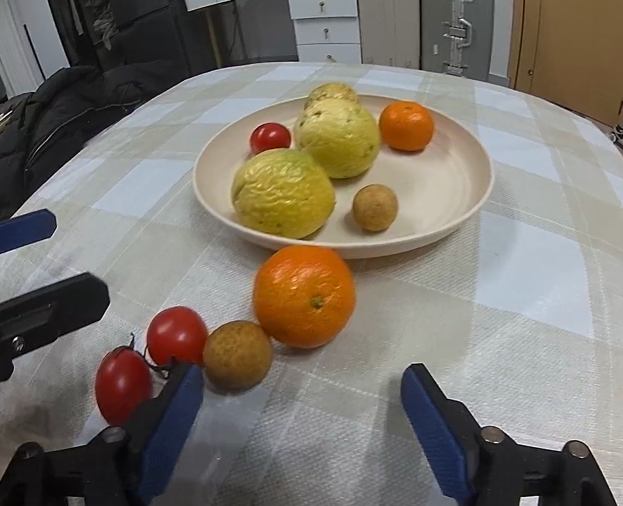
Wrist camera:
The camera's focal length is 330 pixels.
How far does point (230,78) lie from the point of view of this shot? 48.9 cm.
Of the two, point (120,442) and point (179,88), which one is farther back? Point (179,88).
How far off is point (71,383) from whoever took this picture? 13.4 cm.
So how far is point (179,88) from point (71,383)? 53.4 cm.
camera to point (404,58) distance pls 176.2 cm.
